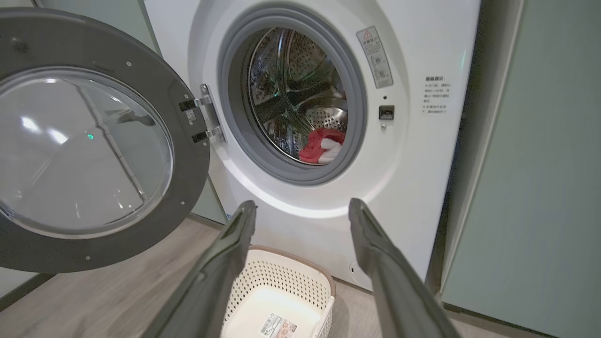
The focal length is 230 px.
**Question:** What's the distance from my viewpoint to point (462, 229)?
[a] 37.5 cm
[b] 156.6 cm
[c] 319.9 cm
[d] 76.7 cm
**Answer:** a

**Question:** closest to cam between the washing machine seen at (412, 154) and point (172, 51)?
[a] point (172, 51)
[b] the washing machine seen at (412, 154)
**Answer:** b

**Question:** how far is point (172, 51) from the washing machine seen at (412, 154) in real life
[a] 10.9 cm
[b] 31.4 cm
[c] 53.3 cm
[d] 18.5 cm
**Answer:** c

